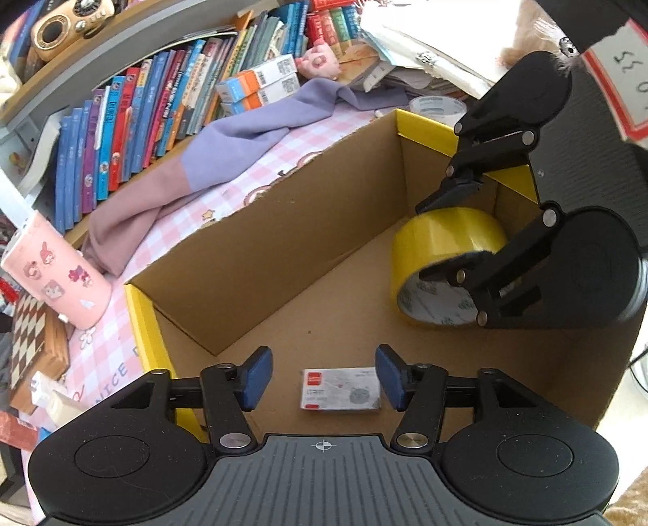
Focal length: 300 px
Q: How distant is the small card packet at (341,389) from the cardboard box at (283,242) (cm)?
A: Just about 11.3 cm.
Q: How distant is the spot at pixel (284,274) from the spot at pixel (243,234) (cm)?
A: Just about 5.8 cm.
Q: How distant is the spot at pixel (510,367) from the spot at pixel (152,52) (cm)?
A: Just about 65.6 cm.
